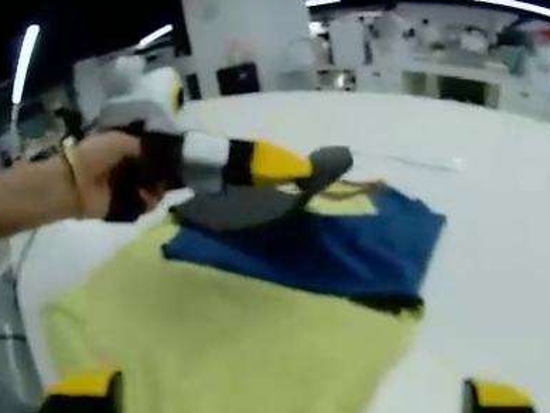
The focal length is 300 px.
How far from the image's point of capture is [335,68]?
2.386m

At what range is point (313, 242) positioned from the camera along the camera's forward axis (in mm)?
310

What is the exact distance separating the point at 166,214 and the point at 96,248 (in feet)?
0.408

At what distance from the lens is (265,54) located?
2695 millimetres

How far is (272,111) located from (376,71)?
1642 mm

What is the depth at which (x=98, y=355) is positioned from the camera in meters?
0.220

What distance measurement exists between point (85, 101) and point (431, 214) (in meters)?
6.110

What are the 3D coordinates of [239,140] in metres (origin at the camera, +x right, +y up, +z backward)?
(-0.026, 0.049, -0.216)

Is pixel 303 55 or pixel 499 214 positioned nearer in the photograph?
pixel 499 214

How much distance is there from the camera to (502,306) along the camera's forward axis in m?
0.190

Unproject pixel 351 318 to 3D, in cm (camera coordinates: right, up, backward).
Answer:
(6.1, -8.9, -21.9)

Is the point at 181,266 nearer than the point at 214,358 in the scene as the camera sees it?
No

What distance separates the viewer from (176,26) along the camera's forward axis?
2906 millimetres

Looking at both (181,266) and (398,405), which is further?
(181,266)

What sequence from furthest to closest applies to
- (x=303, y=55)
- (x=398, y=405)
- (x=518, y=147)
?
(x=303, y=55), (x=518, y=147), (x=398, y=405)

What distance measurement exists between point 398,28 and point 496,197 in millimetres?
4432

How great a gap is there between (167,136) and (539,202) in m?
0.470

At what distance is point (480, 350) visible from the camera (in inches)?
6.46

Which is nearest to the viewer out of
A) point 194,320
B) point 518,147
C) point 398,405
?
point 398,405

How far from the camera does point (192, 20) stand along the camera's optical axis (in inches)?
109.05

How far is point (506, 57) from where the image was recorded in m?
3.544

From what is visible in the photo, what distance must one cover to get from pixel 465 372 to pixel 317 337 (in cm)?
11.8

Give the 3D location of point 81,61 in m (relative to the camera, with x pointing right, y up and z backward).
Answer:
(-3.639, 2.861, -4.267)
